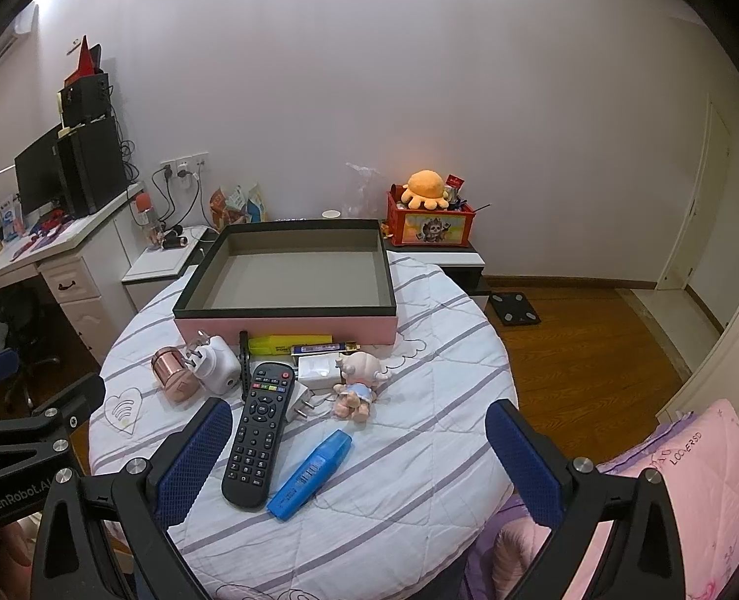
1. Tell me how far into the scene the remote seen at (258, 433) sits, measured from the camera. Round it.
The depth at the remote seen at (258, 433) is 25 cm.
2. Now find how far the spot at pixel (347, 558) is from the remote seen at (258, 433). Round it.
The remote seen at (258, 433) and the spot at pixel (347, 558) are 14 cm apart.
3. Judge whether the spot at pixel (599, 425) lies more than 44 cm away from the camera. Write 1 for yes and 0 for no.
1
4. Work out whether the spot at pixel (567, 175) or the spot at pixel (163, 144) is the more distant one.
Of the spot at pixel (567, 175) and the spot at pixel (163, 144), the one farther from the camera is the spot at pixel (567, 175).
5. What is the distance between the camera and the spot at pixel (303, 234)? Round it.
From the viewpoint of this photo, the spot at pixel (303, 234) is 52 cm away.
